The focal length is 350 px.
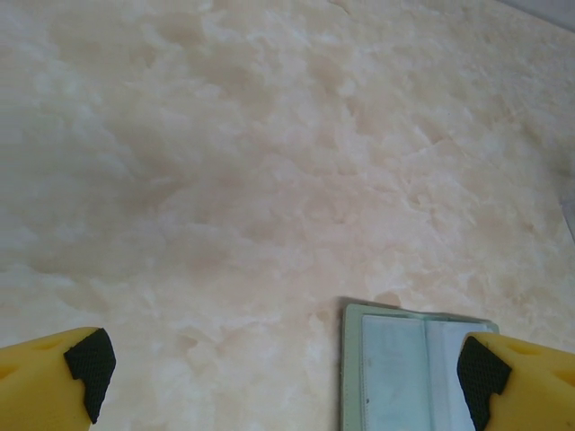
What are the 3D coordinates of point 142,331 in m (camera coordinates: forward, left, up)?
(0.210, 0.083, -0.068)

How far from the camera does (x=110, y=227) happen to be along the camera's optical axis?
0.221m

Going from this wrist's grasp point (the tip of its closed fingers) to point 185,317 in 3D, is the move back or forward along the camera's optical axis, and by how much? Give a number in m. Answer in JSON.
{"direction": "forward", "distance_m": 0.128}

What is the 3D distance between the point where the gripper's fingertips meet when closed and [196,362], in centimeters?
14.3

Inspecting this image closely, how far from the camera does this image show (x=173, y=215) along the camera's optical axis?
0.238 m

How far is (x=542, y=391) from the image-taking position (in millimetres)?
65

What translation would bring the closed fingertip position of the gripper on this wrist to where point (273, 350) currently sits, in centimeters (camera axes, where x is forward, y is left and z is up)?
(14.1, 0.6, -5.4)

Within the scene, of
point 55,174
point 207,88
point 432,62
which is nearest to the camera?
point 55,174

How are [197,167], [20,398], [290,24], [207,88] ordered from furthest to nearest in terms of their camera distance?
[290,24] → [207,88] → [197,167] → [20,398]

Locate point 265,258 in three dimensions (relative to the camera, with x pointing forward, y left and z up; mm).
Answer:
(253, 11, -28)

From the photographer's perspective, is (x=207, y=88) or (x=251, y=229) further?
(x=207, y=88)

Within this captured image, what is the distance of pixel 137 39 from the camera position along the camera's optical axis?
26.9 centimetres

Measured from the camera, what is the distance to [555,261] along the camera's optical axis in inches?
14.64

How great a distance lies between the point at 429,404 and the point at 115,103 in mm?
312

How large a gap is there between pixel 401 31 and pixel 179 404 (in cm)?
41.7

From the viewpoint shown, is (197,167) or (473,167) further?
(473,167)

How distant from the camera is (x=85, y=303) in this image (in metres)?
0.204

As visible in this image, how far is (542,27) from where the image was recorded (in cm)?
52.6

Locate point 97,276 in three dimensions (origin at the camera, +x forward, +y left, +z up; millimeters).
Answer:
(210, 110, -34)

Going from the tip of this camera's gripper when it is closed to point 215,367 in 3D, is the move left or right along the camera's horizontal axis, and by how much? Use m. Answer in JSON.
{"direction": "left", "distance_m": 0.042}

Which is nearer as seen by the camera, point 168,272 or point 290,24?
point 168,272

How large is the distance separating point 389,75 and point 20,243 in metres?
0.348

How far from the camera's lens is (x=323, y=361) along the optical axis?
245 mm

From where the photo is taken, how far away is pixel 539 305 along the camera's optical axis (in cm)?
34.2

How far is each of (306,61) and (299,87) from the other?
0.032 meters

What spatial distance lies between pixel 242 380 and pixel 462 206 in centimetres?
26.1

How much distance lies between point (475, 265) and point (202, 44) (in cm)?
31.1
